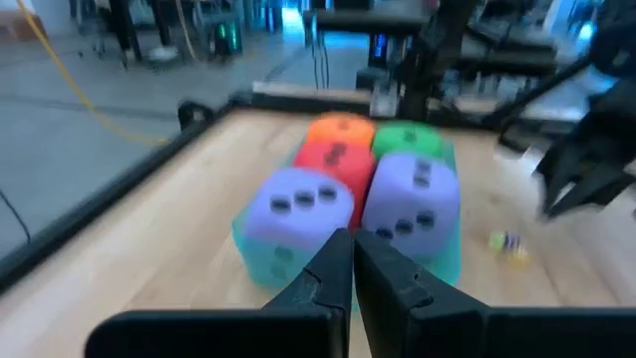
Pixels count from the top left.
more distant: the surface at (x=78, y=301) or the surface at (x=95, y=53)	the surface at (x=95, y=53)
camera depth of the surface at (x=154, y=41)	182.0 inches
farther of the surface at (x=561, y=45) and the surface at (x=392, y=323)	the surface at (x=561, y=45)
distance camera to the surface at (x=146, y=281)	11.9 inches
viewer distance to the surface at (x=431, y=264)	12.1 inches
